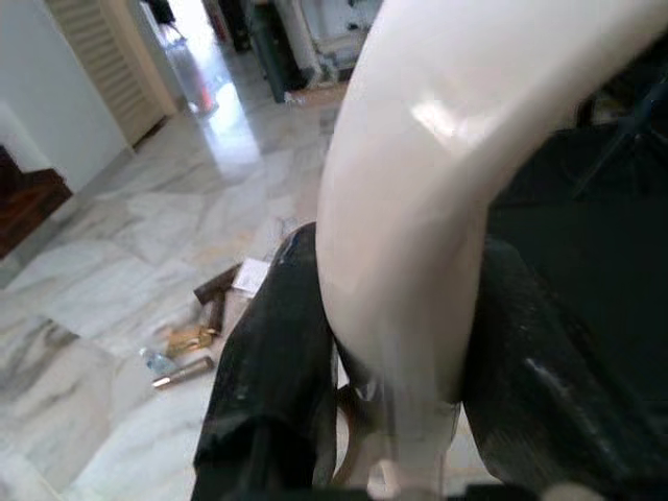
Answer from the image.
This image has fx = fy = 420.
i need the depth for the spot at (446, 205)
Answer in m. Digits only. 0.064
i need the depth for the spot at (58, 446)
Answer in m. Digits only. 1.042
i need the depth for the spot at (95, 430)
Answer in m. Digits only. 1.049
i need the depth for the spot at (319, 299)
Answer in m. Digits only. 0.063
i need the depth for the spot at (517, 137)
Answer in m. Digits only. 0.061
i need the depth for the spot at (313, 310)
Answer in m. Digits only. 0.061
